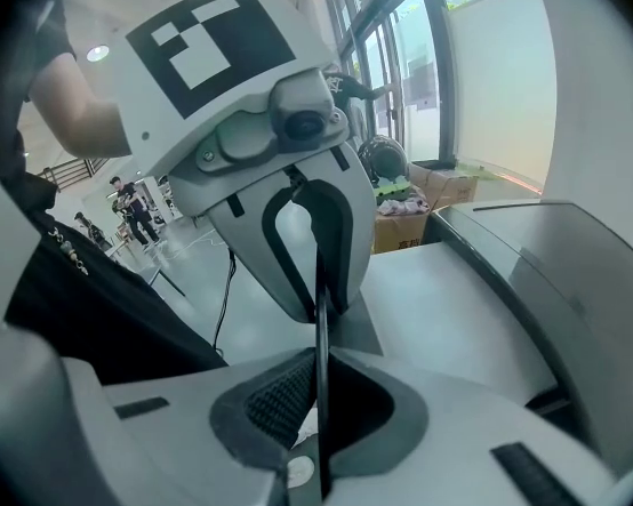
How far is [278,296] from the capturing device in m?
0.118

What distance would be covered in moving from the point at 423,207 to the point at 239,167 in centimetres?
108.4

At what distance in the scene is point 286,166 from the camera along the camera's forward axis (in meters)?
0.104

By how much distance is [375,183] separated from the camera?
0.934m

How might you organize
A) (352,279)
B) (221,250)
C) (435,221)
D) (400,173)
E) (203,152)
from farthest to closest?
(221,250) > (400,173) > (435,221) > (352,279) > (203,152)

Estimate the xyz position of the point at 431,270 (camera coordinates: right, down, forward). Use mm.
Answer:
(113, 16, 149)

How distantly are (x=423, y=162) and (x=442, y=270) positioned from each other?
133.6 cm

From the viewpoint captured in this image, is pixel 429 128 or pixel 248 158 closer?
pixel 248 158

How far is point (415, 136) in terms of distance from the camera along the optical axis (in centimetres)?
148.1

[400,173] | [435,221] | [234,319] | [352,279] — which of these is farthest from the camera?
[234,319]

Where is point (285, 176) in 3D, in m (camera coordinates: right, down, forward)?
(-0.020, -0.049, 0.106)

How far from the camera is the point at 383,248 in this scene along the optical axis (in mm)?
1032

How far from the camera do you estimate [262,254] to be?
4.38 inches

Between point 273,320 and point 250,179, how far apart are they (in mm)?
1184

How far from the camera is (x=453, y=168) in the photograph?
35.74 inches

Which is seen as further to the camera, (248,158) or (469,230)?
(469,230)

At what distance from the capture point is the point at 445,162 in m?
0.998

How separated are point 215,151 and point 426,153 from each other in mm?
2002

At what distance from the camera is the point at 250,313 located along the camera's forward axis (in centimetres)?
120.1

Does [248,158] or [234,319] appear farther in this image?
[234,319]

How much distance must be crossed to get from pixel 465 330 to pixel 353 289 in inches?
3.68

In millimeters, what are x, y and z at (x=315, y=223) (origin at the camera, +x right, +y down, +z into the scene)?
(-1, -25, 143)

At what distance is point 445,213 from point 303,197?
0.160 m
